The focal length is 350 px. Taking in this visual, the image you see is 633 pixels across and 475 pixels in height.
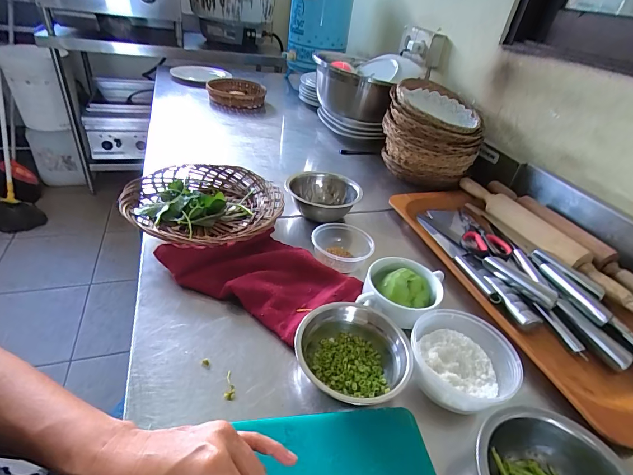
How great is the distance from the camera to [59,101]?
72.25 inches

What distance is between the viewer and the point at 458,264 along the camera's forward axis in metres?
0.58

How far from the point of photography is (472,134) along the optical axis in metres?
0.80

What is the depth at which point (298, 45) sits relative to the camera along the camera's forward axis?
4.863ft

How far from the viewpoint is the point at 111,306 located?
1.49 metres

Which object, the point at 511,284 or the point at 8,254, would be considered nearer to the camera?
the point at 511,284

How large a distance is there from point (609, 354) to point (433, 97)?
0.71 meters

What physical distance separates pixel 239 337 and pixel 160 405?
4.24 inches

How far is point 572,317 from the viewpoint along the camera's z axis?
48.7 centimetres

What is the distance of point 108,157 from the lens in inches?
77.33

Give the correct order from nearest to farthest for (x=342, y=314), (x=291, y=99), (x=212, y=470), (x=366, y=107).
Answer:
(x=212, y=470), (x=342, y=314), (x=366, y=107), (x=291, y=99)

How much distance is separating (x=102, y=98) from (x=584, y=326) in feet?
8.23

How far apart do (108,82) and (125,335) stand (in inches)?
60.18

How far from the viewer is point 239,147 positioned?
899 millimetres

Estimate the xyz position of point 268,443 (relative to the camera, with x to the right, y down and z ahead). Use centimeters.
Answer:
(-4.0, 17.3, 29.5)

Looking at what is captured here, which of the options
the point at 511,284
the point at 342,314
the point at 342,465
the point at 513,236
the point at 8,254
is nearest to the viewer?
the point at 342,465

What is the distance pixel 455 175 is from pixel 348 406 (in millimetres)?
619

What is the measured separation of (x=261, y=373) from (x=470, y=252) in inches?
15.87

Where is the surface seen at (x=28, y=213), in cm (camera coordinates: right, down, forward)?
(-149.8, -12.7, 182.4)

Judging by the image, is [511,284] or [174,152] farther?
[174,152]

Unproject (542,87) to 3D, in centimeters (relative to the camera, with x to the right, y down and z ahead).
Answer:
(53.7, -35.7, 83.2)

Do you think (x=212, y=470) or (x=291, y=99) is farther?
(x=291, y=99)

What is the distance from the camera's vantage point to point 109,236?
6.126 ft
